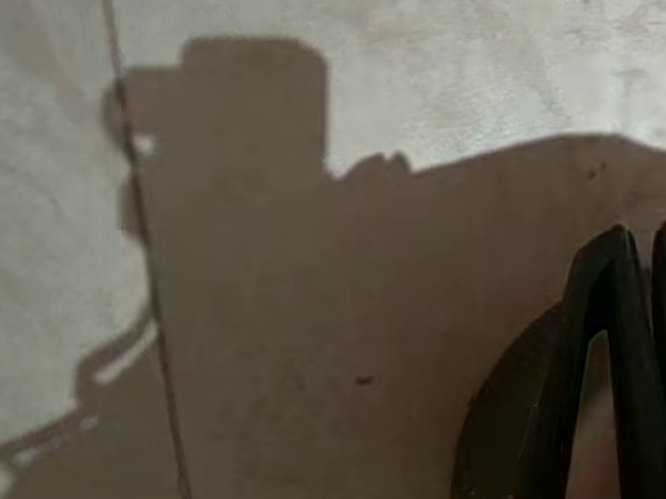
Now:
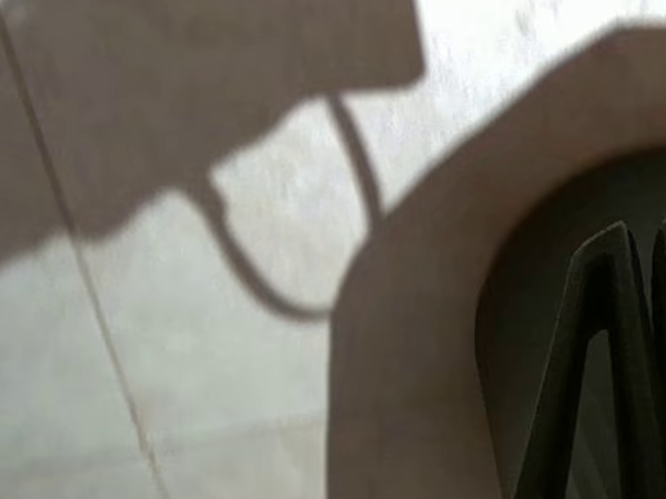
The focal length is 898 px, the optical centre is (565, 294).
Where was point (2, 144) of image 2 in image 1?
out of view
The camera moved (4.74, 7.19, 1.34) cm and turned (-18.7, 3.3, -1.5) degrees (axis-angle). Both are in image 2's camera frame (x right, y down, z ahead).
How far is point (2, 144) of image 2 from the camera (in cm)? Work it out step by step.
Same point in image 1: out of view, so can't triangulate
Estimated depth ≈ 36.7 cm
